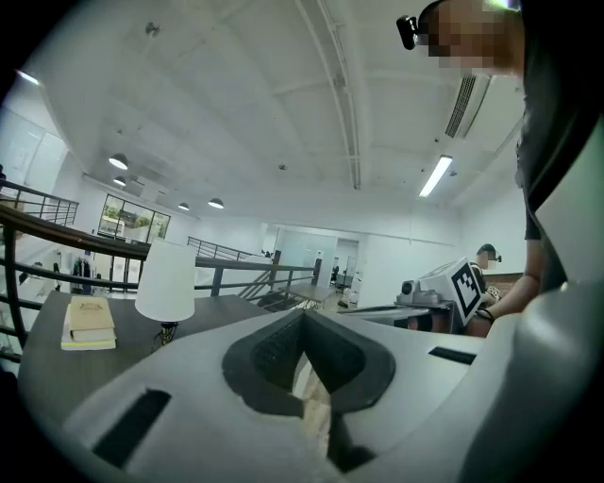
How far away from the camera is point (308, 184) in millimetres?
4428

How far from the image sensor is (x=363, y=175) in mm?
3230

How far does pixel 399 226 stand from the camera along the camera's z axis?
134.80 inches

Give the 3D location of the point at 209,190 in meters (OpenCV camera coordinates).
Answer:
(-4.015, -2.159, 5.377)

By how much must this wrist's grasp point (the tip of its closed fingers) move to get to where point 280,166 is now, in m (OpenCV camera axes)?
(-0.463, -1.581, 2.651)

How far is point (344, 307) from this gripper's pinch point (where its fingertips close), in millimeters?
4878

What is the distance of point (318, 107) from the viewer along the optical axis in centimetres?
193.8

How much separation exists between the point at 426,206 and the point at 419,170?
1.20 meters

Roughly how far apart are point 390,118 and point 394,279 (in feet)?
11.76

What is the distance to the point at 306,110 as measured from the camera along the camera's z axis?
6.746 ft

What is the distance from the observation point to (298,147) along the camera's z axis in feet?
9.93

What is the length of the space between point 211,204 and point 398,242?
18.804 feet

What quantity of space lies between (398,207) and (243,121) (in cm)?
439.2

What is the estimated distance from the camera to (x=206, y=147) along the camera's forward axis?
318.5 centimetres

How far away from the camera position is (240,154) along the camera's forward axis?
3.49 m

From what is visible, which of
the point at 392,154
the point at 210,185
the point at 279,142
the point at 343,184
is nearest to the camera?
the point at 392,154

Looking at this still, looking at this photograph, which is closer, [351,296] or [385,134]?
[385,134]

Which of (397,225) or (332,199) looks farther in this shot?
(332,199)

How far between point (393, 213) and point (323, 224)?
78.82 inches

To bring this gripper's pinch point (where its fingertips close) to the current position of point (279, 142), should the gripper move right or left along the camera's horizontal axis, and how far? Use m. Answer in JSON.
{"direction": "left", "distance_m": 0.546}

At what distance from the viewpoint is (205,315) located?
661mm

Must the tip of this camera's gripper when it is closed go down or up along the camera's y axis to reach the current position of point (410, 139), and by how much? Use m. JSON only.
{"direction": "up", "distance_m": 1.926}

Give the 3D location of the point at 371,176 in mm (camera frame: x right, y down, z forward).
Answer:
(1839, -1690, 3433)

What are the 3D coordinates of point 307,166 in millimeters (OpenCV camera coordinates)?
(123, -2014, 3659)

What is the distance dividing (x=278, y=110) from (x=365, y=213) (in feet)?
10.62

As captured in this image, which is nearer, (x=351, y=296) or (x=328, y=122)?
(x=328, y=122)

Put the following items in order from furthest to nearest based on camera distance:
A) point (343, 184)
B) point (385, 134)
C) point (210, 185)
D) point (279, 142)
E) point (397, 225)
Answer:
point (210, 185) → point (343, 184) → point (397, 225) → point (279, 142) → point (385, 134)
